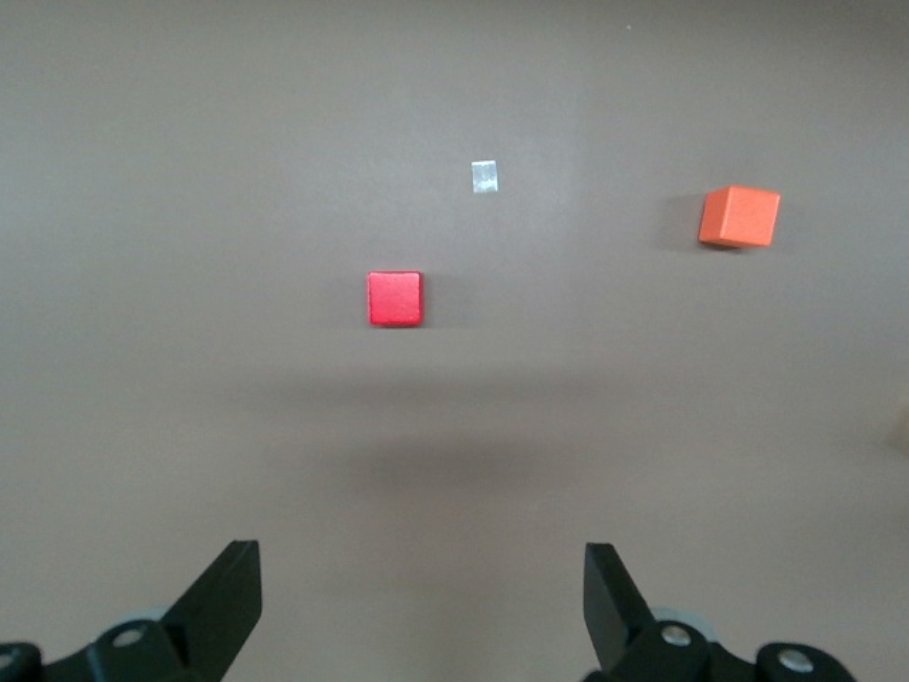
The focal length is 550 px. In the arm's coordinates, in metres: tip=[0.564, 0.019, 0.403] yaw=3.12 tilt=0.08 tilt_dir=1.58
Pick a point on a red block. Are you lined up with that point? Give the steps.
Red block: at (392, 291)
Going straight down, the gripper lands at: (448, 341)
Gap right in the picture ~ -0.049 m
Gap up in the picture ~ 0.056 m
Picture right, in the arm's axes = (cos(yaw), sin(yaw)) = (cos(3.12), sin(3.12)) = (-1.000, 0.022)
Picture up, in the arm's axes = (-sin(yaw), cos(yaw)) = (-0.022, -1.000)
Move = gap right * picture right + gap up * picture up = -0.049 * (-1.000, 0.022) + 0.056 * (-0.022, -1.000) = (0.048, -0.057) m
New position = tip + move = (0.564, 0.019) + (0.048, -0.057) = (0.612, -0.038) m
Distance to move = sqrt(0.048**2 + (-0.057)**2) = 0.075 m
Lined up (within 0.02 m)? 0.075 >= 0.02, so no
